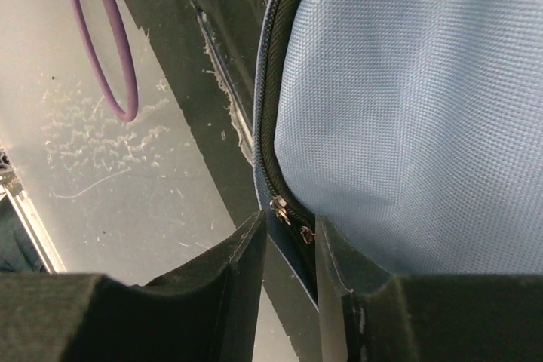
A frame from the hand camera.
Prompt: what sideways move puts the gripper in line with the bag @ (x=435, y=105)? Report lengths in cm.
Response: For the fingers to line up with the bag @ (x=435, y=105), the hand should shift 4.7 cm right.

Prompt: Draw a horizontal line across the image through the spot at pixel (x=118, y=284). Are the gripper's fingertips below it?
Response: No.

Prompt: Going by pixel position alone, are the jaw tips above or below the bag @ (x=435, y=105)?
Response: The jaw tips appear below the bag @ (x=435, y=105) in the photo.

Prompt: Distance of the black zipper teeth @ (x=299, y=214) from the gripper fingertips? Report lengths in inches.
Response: The black zipper teeth @ (x=299, y=214) is located 0.3 in from the end effector's fingertips.

